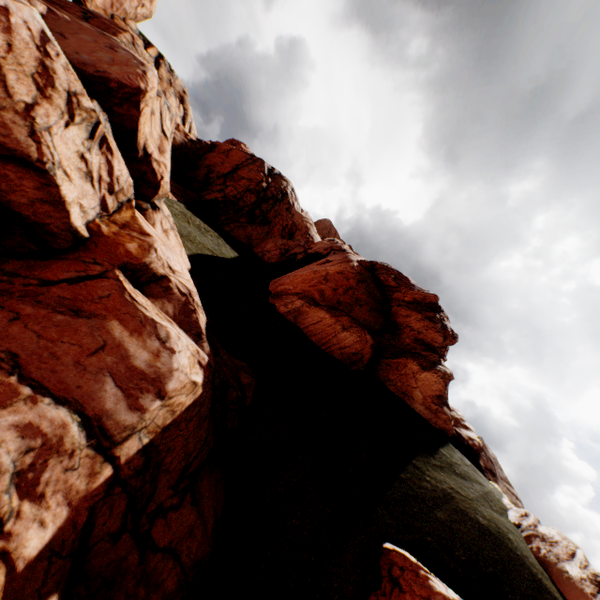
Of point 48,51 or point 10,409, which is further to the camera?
point 48,51

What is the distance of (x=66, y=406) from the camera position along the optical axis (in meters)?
6.05

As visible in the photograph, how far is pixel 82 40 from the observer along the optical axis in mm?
9969

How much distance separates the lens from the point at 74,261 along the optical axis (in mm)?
8164

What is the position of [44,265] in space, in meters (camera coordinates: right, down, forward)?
(-6.62, -0.89, 7.77)

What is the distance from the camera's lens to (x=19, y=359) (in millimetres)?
6125

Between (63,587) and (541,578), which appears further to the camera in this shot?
(541,578)

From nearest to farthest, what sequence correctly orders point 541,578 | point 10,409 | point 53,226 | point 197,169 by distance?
point 10,409
point 53,226
point 541,578
point 197,169

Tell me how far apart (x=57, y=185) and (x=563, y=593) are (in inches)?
763

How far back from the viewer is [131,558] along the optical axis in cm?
632

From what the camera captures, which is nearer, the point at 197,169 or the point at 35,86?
the point at 35,86

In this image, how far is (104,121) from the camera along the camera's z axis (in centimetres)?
980

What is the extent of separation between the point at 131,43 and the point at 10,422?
1582 centimetres

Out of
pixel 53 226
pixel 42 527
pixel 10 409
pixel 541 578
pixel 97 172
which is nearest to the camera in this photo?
pixel 42 527

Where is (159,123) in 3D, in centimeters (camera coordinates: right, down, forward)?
(-616, -777, 1320)

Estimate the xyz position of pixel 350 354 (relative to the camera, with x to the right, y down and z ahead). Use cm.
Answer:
(309, 337, 1845)

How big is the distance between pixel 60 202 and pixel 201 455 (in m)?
7.84

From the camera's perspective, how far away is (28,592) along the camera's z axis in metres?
4.63

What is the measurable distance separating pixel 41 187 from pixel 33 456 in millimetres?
6078

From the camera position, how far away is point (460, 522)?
10.5 m

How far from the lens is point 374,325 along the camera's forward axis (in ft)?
66.4

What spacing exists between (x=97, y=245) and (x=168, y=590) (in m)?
8.81

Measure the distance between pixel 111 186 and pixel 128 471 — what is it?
27.5ft
